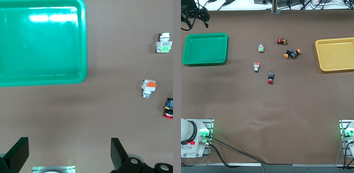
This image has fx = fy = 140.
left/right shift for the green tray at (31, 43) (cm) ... left 14.5
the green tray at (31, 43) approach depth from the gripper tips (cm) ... 30.6
